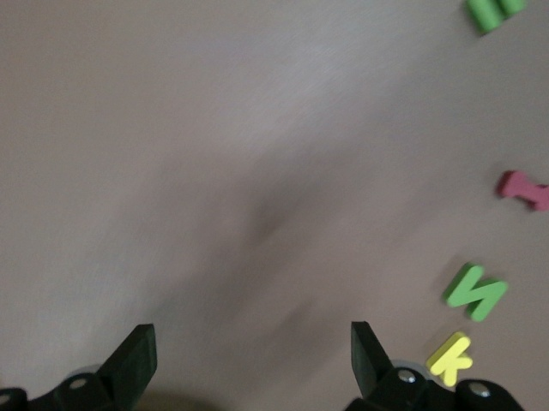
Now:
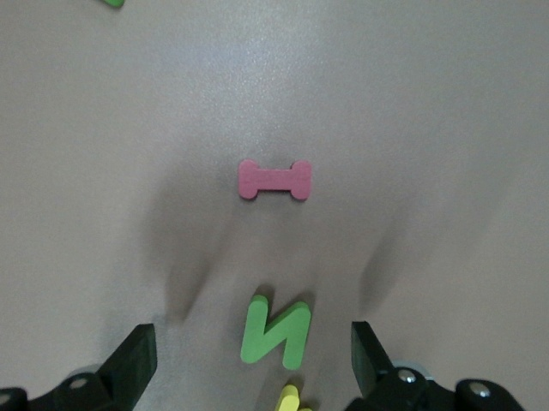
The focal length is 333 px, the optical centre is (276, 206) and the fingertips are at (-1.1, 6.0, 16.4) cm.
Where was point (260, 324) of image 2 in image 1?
[471, 283]
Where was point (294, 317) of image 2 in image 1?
[495, 286]
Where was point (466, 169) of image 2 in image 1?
out of view
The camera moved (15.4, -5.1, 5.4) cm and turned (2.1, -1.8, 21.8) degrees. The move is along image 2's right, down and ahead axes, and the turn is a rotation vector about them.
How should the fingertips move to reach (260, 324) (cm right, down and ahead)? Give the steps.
Same point in image 1: (471, 283)
Lens distortion: small
With the camera's turn undone = (471, 283) rotated by (-2.1, 1.8, -21.8) degrees = (504, 215)
Shift in x = 504 - 260 = 244 px
Pixels from centre = 504 - 276 = 228 px
Depth = (focal length * move right - pixels from centre * move ahead) / shift = (333 * 15.4 - 228 * 5.4) / 244 = (5128.2 - 1231.2) / 244 = 3897 / 244 = 16.0 cm
Right of the camera = (x - centre x) * depth / focal length = (260 - 276) * 16.0 / 333 = -0.8 cm
Down from the camera = (y - centre y) * depth / focal length = (324 - 206) * 16.0 / 333 = 5.7 cm
Offset = (right, down, depth) - fingertips = (-0.8, 5.7, 16.0) - (-1.1, 6.0, 16.4) = (0.3, -0.3, -0.4) cm
Would the fingertips close on that exact spot? yes
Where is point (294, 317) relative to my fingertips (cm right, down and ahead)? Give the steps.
Same point in image 1: (495, 286)
Lens distortion: small
With the camera's turn undone = (495, 286) rotated by (-2.1, 1.8, -21.8) degrees = (528, 209)
Shift in x = 528 - 294 = 234 px
Pixels from centre = 528 - 276 = 252 px
Depth = (focal length * move right - pixels from centre * move ahead) / shift = (333 * 15.4 - 252 * 5.4) / 234 = (5128.2 - 1360.8) / 234 = 3767.4 / 234 = 16.1 cm
Right of the camera = (x - centre x) * depth / focal length = (294 - 276) * 16.1 / 333 = 0.9 cm
Down from the camera = (y - centre y) * depth / focal length = (317 - 206) * 16.1 / 333 = 5.4 cm
Offset = (right, down, depth) - fingertips = (0.9, 5.4, 16.1) - (-1.1, 6.0, 16.4) = (2.0, -0.6, -0.3) cm
Would the fingertips close on that exact spot? yes
